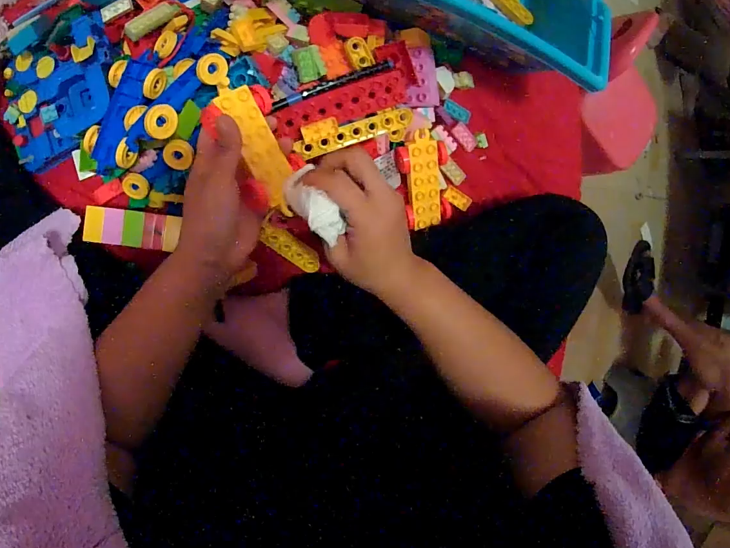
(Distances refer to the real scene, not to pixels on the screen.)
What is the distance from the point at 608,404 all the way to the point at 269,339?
1.65 m

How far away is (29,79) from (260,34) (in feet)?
0.81

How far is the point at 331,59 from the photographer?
339 millimetres

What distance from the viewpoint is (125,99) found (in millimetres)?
272

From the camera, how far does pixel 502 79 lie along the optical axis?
413 mm

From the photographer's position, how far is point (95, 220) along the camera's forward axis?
286 mm

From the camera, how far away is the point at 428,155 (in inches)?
15.24

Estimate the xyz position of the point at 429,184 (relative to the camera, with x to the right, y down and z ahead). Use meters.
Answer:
(0.068, -0.092, 0.405)

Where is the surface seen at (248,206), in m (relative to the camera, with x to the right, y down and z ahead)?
(-0.086, -0.050, 0.284)

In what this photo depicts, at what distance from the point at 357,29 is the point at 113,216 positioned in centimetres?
28.4

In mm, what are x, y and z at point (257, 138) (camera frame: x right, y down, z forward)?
(-80, -103, 282)

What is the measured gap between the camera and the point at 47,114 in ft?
0.84

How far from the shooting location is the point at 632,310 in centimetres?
133.4

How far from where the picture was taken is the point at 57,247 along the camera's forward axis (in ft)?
0.88

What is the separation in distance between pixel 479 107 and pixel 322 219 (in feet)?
0.88

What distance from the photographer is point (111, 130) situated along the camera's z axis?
27.8 centimetres
